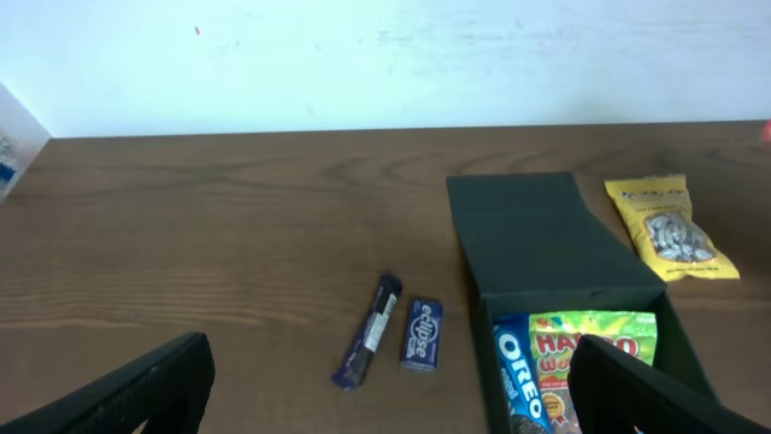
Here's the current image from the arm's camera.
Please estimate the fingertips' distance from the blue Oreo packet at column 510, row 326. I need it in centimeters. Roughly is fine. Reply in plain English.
Straight-line range from the fingertips to the blue Oreo packet at column 510, row 326: 38 cm.
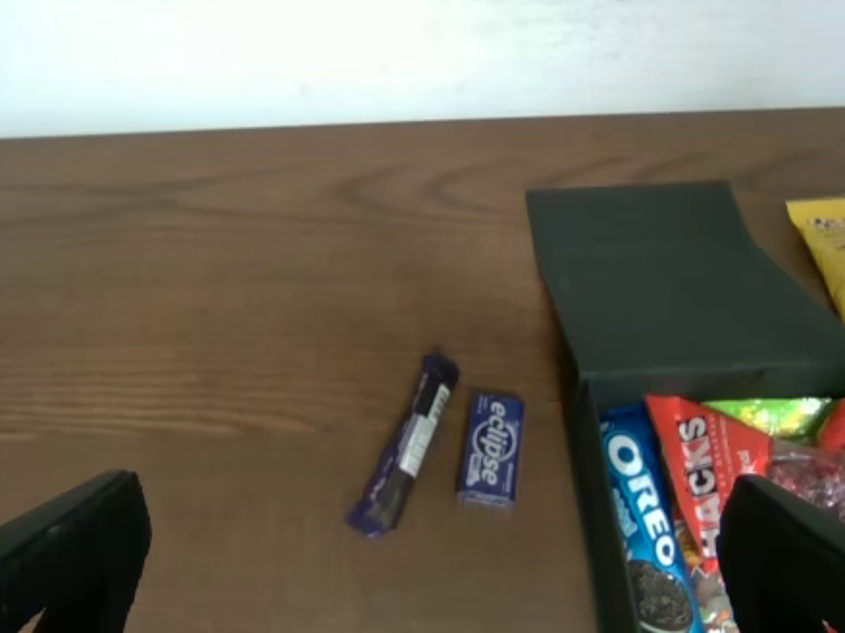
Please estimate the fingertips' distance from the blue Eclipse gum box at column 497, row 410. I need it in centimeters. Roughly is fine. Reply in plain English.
Straight-line range from the fingertips to the blue Eclipse gum box at column 497, row 410: 38 cm.
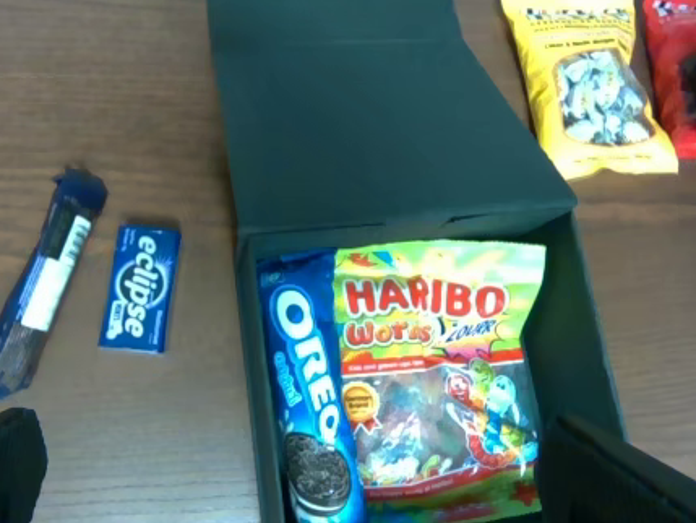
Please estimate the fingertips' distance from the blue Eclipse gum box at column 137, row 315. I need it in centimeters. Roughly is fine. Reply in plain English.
Straight-line range from the fingertips to the blue Eclipse gum box at column 137, row 315: 24 cm.
